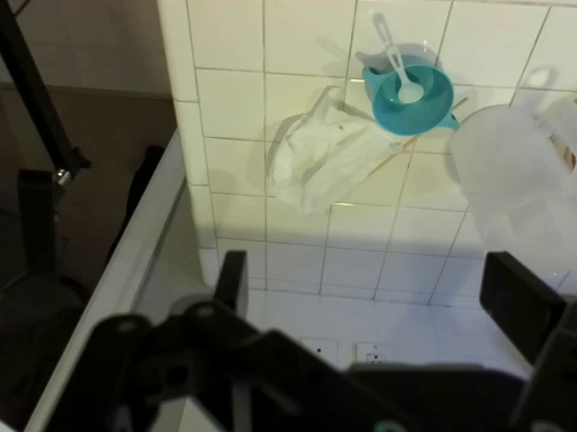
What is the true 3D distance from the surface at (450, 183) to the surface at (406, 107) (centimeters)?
16.8 cm
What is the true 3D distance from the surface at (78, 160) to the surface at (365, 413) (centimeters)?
60.6 cm
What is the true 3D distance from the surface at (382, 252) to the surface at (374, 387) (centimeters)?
74.8 cm
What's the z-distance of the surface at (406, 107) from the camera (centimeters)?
60.1 cm
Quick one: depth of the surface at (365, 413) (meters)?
0.073 m
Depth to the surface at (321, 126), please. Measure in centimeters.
62.1 cm
